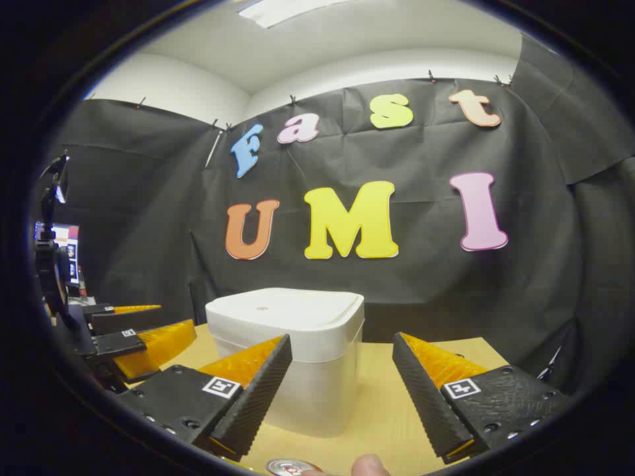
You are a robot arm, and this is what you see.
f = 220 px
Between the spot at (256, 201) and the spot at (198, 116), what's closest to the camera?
the spot at (256, 201)
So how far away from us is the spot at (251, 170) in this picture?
around 102.4 cm
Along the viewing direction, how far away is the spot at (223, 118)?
around 140.7 cm
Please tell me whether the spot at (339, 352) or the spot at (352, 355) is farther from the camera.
the spot at (352, 355)
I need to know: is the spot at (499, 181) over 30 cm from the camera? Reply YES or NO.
YES
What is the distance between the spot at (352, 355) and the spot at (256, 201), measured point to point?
around 87.9 cm
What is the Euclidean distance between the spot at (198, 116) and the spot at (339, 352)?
around 193.2 cm
